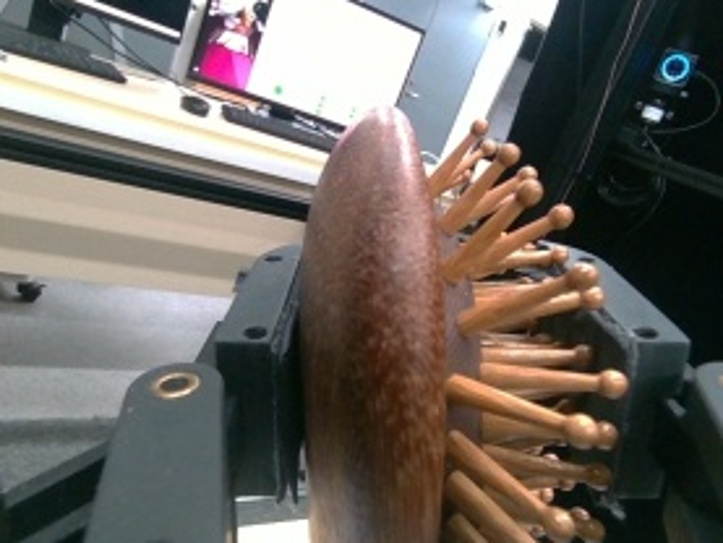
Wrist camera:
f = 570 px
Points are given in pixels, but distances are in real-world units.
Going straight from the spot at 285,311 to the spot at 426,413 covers 0.03 m.
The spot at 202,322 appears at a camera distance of 1.96 m.
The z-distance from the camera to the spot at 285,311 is 0.09 m.
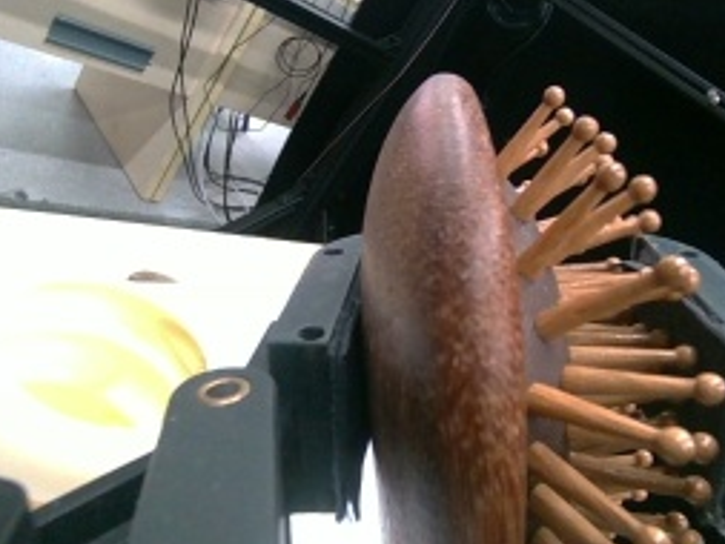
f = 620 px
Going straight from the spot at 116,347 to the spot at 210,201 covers 1.70 m.
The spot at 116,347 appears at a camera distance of 0.26 m.
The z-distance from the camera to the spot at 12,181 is 1.51 m.
